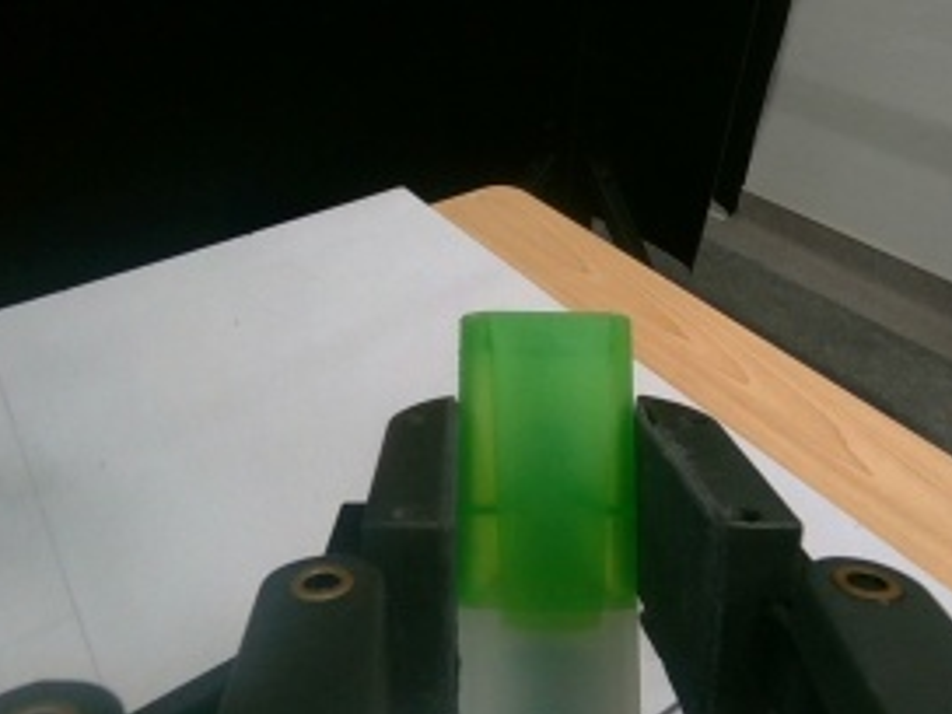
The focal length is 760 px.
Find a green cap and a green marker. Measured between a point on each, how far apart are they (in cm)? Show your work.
Green cap: pixel (544, 358), depth ~ 9.0 cm
Green marker: pixel (547, 607), depth ~ 8.3 cm
Difference across the image ~ 2.8 cm
Depth difference = 9.0 - 8.3 = 0.7 cm
Straight-line distance = sqrt(difference across the image**2 + depth difference**2) = sqrt(2.8**2 + 0.7**2) = 2.9 cm
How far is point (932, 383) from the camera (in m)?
1.391
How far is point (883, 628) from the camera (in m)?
0.060
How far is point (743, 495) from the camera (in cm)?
7.4
